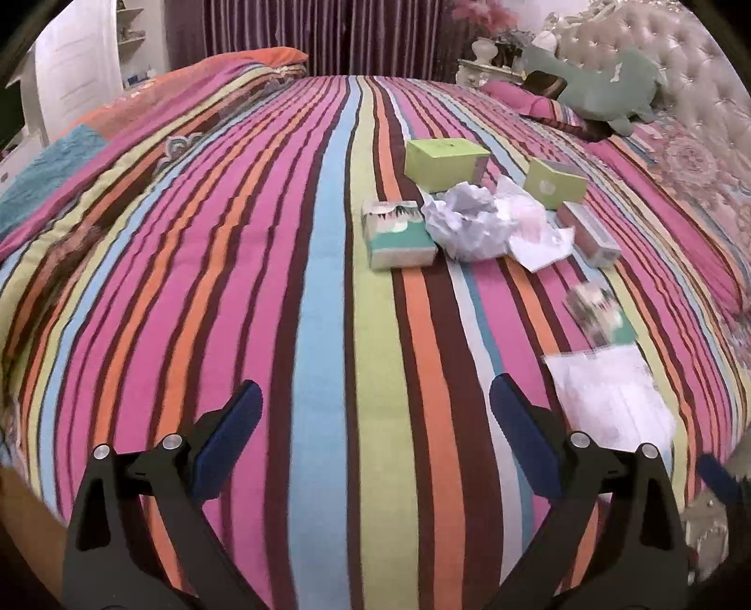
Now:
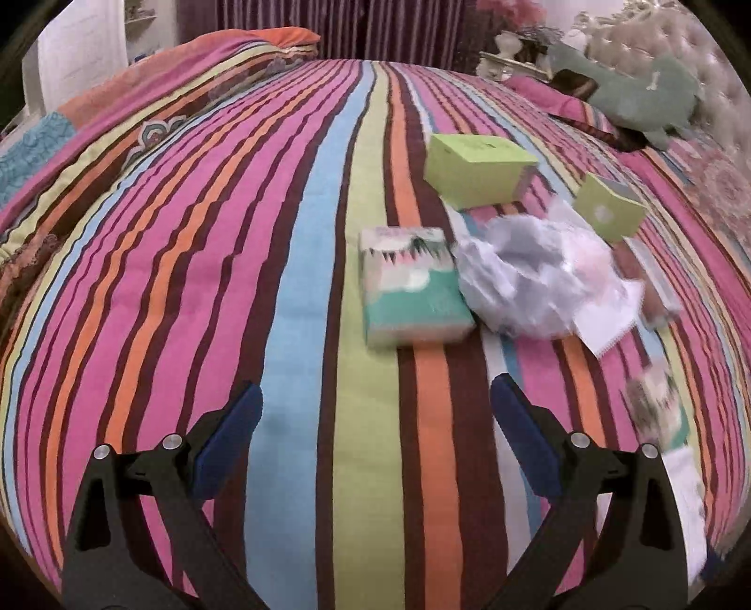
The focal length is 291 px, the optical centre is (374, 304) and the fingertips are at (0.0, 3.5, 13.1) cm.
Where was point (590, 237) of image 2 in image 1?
[527, 200]
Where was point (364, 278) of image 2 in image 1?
[366, 228]
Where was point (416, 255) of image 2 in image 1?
[399, 214]
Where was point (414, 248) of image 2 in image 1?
[397, 211]
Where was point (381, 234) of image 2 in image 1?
[376, 205]
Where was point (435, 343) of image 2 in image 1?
[415, 266]
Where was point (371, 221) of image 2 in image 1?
[367, 202]
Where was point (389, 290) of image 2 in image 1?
[382, 232]
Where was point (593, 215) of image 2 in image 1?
[539, 188]
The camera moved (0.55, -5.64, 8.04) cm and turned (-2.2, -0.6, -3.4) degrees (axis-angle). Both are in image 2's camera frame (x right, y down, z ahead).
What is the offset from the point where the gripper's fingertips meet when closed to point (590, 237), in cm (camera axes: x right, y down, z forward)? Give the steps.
Match in image 1: (527, 200)
Lens distortion: too large to triangulate
Depth by eye: about 16.6 cm
Right of the camera: about 15.9 cm
Down from the camera: about -4.9 cm
From the fingertips = (right, down, depth) - fingertips = (15.9, -4.9, 16.6) - (0.0, 3.5, 13.1) = (15.9, -8.4, 3.5) cm
Between the fingers? no
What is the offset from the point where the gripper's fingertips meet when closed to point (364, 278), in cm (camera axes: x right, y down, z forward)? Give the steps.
Match in image 1: (366, 228)
Lens distortion: small
With the camera's turn undone = (366, 228) rotated by (2.2, 0.6, 3.4) degrees = (374, 216)
Shift in y = 216 - 278 = -62 px
Pixels from centre = 216 - 304 = -88 px
Depth = (focal length * move down - pixels from centre * move ahead) / shift = (291 * (-5.64) - (-88) * 8.04) / (-62) = (-1641.24 - (-707.52)) / (-62) = -933.72 / (-62) = 15.1 cm
Right of the camera = (x - centre x) * depth / focal length = (364 - 374) * 15.1 / 291 = -0.5 cm
Down from the camera = (y - centre y) * depth / focal length = (278 - 304) * 15.1 / 291 = -1.3 cm
From the fingertips = (right, down, depth) - fingertips = (-0.5, -1.3, 15.1) - (0.0, 3.5, 13.1) = (-0.5, -4.8, 2.0) cm
Between the fingers? no
